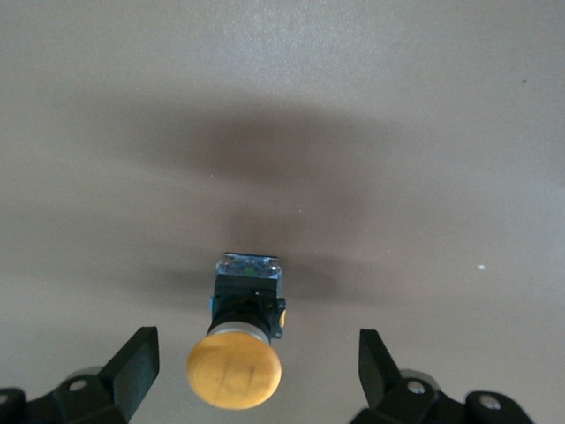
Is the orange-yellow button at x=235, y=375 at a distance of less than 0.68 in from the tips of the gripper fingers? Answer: no
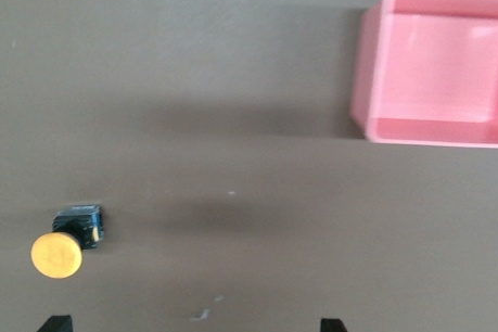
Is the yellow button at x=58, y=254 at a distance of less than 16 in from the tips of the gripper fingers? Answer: yes
